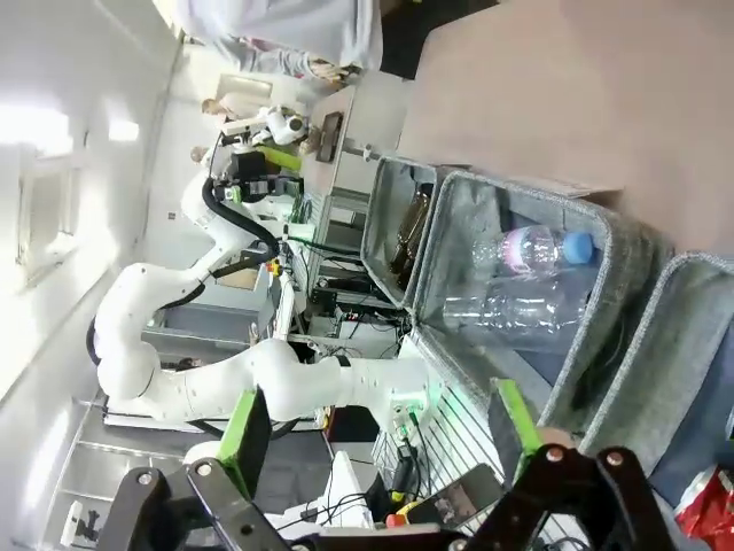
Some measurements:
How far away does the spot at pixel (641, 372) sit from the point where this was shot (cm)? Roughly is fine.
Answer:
27 centimetres.
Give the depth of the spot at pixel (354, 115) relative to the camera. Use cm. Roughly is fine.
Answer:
Somewhere near 212 centimetres.
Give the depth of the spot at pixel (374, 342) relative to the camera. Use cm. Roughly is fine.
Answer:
The camera is 263 centimetres from the spot at pixel (374, 342).
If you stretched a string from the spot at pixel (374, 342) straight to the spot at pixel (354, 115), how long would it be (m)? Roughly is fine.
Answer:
Just about 1.38 metres.
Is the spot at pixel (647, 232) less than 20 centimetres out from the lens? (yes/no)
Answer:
no
